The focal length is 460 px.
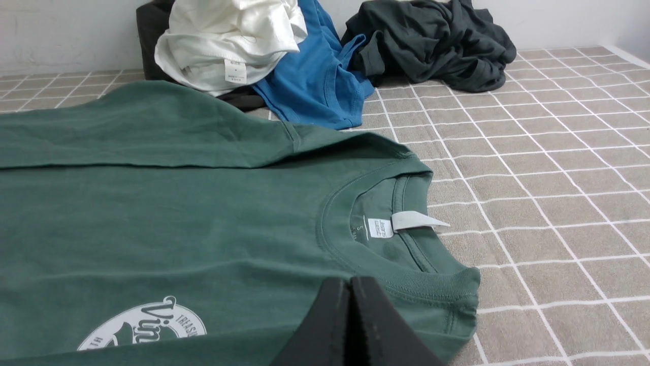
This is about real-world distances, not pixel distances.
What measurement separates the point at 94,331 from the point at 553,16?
77.5cm

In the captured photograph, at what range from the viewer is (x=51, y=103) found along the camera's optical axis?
0.629 meters

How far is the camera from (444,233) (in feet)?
1.258

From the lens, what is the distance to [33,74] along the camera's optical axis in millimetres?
735

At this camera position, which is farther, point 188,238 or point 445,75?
point 445,75

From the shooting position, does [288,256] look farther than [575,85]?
No

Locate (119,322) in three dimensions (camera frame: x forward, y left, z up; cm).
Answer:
(31.4, 14.6, -8.9)

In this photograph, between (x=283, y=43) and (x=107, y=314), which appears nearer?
(x=107, y=314)

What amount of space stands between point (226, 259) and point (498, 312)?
0.204m

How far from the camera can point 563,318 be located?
0.306 meters

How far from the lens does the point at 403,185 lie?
43.8cm

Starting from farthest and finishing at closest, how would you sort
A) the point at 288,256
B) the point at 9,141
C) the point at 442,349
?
the point at 9,141 → the point at 288,256 → the point at 442,349

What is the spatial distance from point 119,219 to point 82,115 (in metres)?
0.171

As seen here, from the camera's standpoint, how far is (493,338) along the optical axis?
11.58 inches

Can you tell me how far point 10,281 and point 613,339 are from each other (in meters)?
0.422

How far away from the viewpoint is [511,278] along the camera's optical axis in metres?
0.337

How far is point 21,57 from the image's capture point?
2.352 feet

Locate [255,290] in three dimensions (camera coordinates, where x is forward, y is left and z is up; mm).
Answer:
(332, 57, -71)

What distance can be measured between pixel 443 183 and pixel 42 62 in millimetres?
658

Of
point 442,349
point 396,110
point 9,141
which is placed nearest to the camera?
point 442,349

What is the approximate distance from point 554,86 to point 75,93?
2.183 feet

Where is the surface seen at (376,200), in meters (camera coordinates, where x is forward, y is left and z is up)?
(0.419, -0.038, -0.008)

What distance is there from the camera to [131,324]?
0.312 metres
